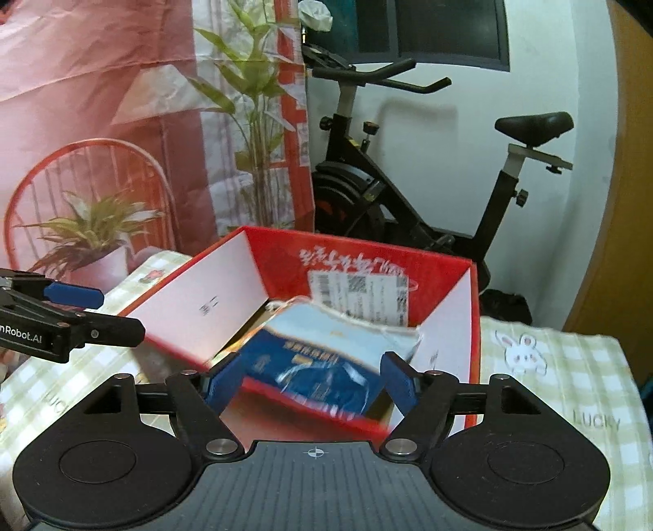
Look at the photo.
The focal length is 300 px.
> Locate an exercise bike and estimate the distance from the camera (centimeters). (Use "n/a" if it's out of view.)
<395, 197>, 96.7 centimetres
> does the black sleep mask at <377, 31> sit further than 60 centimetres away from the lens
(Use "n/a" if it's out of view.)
n/a
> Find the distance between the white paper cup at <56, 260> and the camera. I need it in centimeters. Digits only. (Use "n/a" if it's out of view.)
n/a
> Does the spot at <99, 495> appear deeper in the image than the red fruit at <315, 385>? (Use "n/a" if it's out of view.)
n/a
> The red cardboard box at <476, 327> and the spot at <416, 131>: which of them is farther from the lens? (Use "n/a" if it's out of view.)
spot at <416, 131>
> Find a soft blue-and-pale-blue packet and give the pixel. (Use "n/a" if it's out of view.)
<327, 351>
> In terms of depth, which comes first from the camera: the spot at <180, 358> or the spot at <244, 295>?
spot at <180, 358>
